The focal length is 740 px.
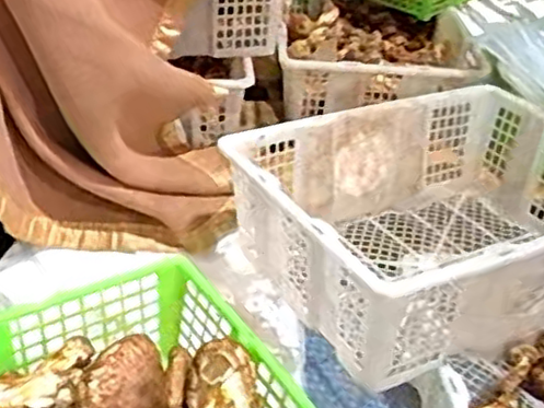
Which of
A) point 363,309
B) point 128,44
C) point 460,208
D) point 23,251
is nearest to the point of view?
point 363,309

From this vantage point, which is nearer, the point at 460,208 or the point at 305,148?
the point at 305,148

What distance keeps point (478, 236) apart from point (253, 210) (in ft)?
1.135

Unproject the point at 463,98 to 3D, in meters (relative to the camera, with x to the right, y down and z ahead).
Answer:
(0.282, -0.155, 1.093)

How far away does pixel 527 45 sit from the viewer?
1159 millimetres

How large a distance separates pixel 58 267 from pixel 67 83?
0.960 ft

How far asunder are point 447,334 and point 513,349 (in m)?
0.250

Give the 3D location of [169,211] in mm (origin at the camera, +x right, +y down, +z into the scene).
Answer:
(-142, 10, 1012)

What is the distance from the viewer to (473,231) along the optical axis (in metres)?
1.083

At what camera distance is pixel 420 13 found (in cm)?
138.7

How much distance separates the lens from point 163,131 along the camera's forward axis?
1.069 meters

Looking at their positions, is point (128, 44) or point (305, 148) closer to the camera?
point (128, 44)

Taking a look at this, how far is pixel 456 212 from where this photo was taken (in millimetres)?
1105

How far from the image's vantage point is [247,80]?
43.88 inches

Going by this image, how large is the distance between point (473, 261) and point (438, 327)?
0.140 m

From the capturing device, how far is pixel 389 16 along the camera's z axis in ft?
4.779

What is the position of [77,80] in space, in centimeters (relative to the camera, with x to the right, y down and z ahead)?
(-22.9, -14.5, 85.5)

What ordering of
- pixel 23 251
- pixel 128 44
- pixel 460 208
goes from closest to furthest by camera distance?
1. pixel 128 44
2. pixel 23 251
3. pixel 460 208

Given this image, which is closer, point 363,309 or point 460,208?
point 363,309

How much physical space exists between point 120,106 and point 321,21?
65.1 centimetres

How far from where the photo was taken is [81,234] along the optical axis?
102.2 centimetres

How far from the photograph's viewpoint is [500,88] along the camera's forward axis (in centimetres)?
113.8

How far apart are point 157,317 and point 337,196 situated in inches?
18.93
